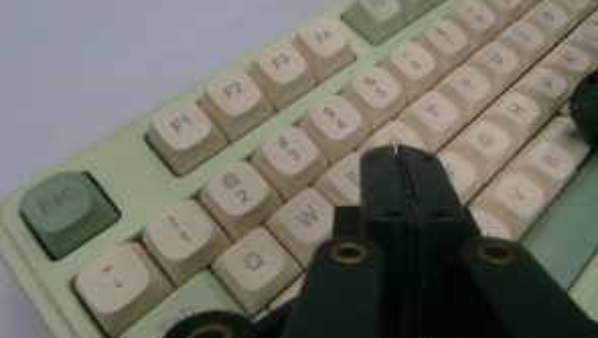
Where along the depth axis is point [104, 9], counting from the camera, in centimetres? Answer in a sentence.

The distance from the camera to point [104, 9] is 22.1 cm.

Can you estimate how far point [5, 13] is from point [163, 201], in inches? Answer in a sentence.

The distance from point [163, 201] to point [5, 13] is 6.1 in.

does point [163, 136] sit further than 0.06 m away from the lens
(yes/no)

Yes.

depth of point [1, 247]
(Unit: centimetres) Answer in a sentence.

The range from the camera to point [1, 247] is 12.8 cm.

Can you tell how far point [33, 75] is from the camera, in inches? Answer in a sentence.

Along the camera's viewing axis, point [33, 75] is 7.9 in out.

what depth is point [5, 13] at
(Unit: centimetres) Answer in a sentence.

Along the camera's viewing axis, point [5, 13] is 22.1 cm out.

